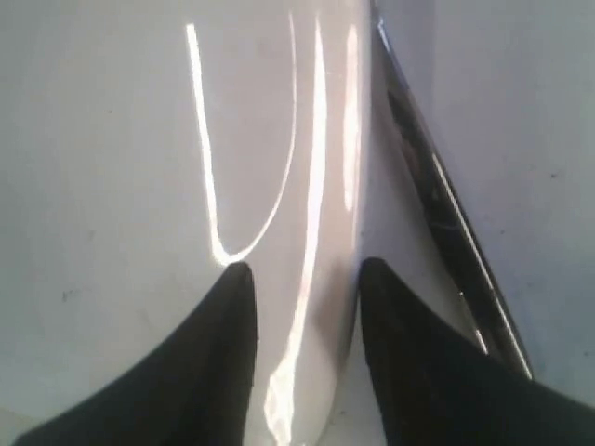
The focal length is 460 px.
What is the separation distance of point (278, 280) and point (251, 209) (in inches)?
0.93

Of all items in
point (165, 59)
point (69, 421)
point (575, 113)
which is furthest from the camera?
point (165, 59)

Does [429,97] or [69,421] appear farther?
[429,97]

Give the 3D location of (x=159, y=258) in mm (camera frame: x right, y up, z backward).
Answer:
(-46, -19, -156)

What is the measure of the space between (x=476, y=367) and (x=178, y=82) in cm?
11.8

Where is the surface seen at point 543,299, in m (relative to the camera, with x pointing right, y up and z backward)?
(0.065, -0.025, -0.121)

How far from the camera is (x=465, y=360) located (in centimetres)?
7.4

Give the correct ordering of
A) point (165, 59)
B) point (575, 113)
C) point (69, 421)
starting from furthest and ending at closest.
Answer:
point (165, 59) → point (575, 113) → point (69, 421)

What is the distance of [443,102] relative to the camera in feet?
0.41

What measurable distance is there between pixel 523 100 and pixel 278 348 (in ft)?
0.33

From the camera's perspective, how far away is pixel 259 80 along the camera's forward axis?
0.14 m

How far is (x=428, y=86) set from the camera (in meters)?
0.12

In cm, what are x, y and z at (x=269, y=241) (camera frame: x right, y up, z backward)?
(-0.9, -1.2, -14.3)

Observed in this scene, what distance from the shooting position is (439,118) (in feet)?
0.41

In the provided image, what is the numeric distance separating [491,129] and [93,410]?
0.11 meters

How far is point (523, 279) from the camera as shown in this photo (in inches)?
4.80

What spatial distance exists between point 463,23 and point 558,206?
5.3cm

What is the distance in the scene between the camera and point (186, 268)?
0.15 m

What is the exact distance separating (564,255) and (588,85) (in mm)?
43

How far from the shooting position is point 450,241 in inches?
5.00

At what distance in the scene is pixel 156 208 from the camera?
154 mm

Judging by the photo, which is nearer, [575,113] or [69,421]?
[69,421]
